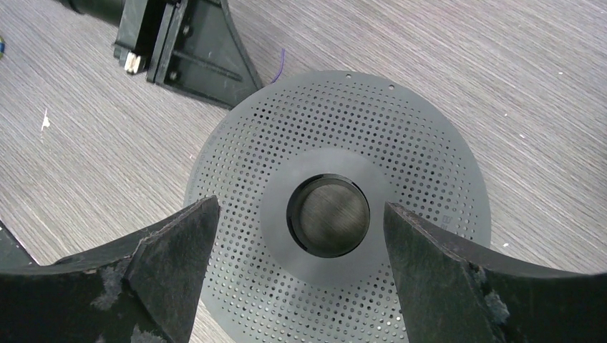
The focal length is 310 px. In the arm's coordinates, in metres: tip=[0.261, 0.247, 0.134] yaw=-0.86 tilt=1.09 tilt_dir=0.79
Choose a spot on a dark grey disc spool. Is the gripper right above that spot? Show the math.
Dark grey disc spool: at (336, 130)
Going straight down, the gripper lands at: (320, 219)
Error right in the image ≈ 0.017 m
Error up in the image ≈ 0.057 m
Image right, in the arm's axes = (cos(yaw), sin(yaw)) = (cos(-0.86), sin(-0.86)) = (0.652, -0.758)
Image up, in the arm's axes = (-sin(yaw), cos(yaw)) = (0.758, 0.652)
Move = error right · image right + error up · image up = 0.017 · (0.652, -0.758) + 0.057 · (0.758, 0.652) = (0.054, 0.024) m
Goal = tip + move = (0.261, 0.247) + (0.054, 0.024) = (0.315, 0.271) m
Length of the move = √(0.054² + 0.024²) = 0.059 m
Lined up (within 0.02 m)? 0.059 ≥ 0.02, so no
